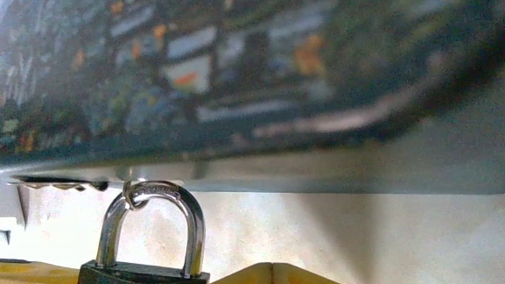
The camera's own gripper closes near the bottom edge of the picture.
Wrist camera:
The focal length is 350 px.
Q: Are the gripper and the silvery shackle at <152, 216> aligned to within 1 in?
A: no
Q: Sideways, where's the padlock at <140, 282> compared to the fingertips? Use a full sentence.
A: The TCP must translate sideways to align with the padlock at <140, 282>, by 1.3 in to the left.
Q: Measured only along the gripper's pointing direction, how far away from the fingertips is the silvery shackle at <152, 216>? Use a full sentence.
A: The remaining forward travel before the fingers are even with the silvery shackle at <152, 216> is 2.3 in.
